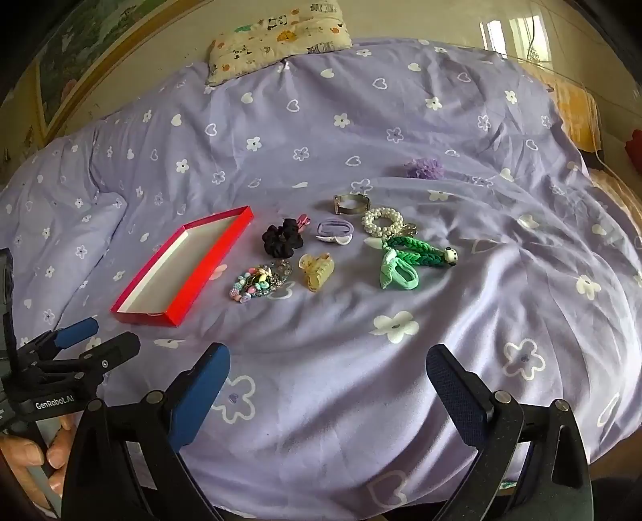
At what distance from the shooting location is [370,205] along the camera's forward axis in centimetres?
38.2

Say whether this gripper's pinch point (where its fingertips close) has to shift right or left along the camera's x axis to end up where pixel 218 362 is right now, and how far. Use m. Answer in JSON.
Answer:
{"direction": "left", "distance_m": 0.047}

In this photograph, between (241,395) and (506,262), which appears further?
(506,262)

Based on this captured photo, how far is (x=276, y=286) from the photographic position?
28.8 centimetres

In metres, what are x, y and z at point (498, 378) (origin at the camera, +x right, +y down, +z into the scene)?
(0.131, 0.079, 0.143)

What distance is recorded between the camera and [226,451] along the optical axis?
0.138m

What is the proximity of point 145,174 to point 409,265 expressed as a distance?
0.849 m

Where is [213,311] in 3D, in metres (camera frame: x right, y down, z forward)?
(-0.137, 0.045, 0.274)

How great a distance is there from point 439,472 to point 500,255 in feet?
0.676

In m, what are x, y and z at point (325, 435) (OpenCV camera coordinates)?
(-0.001, 0.109, 0.143)

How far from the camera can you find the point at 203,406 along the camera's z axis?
7.4 centimetres

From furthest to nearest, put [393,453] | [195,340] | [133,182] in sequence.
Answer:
[133,182] → [195,340] → [393,453]

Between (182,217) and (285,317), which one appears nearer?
(285,317)

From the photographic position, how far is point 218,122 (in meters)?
0.550

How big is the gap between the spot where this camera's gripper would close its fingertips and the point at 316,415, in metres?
0.069

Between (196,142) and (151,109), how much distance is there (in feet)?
0.804

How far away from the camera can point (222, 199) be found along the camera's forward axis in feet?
1.893

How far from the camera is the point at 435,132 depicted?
19.34 inches

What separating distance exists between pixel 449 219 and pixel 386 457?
29.3 cm

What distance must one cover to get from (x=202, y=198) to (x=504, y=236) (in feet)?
2.253

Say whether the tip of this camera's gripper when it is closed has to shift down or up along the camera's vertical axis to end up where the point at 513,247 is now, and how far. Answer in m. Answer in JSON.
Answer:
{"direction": "up", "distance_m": 0.066}

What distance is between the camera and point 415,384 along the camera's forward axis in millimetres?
149

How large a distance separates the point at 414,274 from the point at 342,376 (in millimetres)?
126

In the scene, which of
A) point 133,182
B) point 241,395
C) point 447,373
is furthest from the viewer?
point 133,182

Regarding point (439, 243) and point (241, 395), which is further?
point (439, 243)

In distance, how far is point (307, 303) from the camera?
0.251 meters

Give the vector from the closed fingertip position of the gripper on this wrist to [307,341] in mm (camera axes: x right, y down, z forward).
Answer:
(-18, 20, 76)
